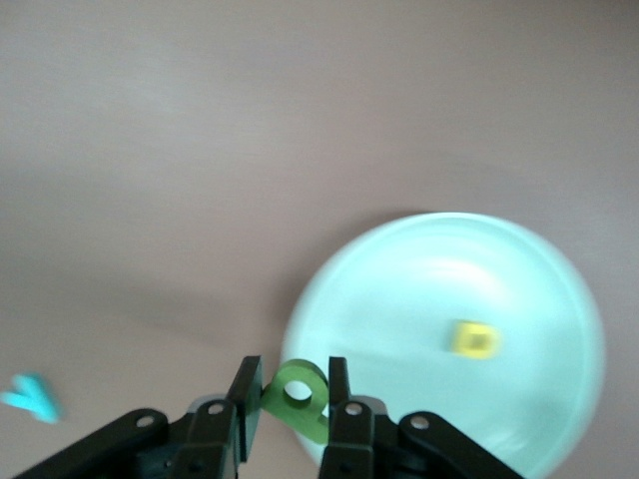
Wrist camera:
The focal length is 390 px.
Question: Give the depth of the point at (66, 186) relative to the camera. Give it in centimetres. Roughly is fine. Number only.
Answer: 25

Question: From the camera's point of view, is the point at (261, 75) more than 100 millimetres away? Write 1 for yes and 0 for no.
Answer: 1

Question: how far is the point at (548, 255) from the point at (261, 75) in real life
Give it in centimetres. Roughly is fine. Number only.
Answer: 22

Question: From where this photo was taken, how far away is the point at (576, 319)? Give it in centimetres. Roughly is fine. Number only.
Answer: 25

